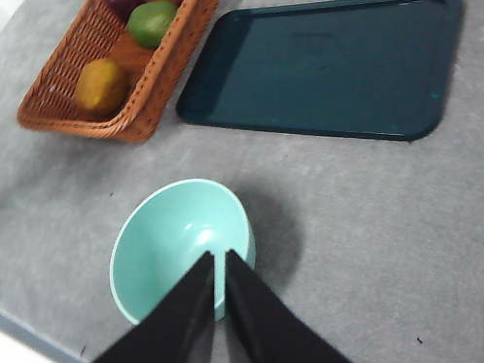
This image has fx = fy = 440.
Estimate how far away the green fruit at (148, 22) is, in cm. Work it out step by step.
Real span ≈ 5.9 cm
Endpoints: (138, 44), (160, 0)
Span in pixels = √((160 - 138)² + (44 - 0)²) = 49 px
Depth = focal length · real span / span in pixels = 440 · 5.9 / 49 = 53.0 cm
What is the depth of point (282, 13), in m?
0.49
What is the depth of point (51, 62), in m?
0.55
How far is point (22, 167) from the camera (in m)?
0.57
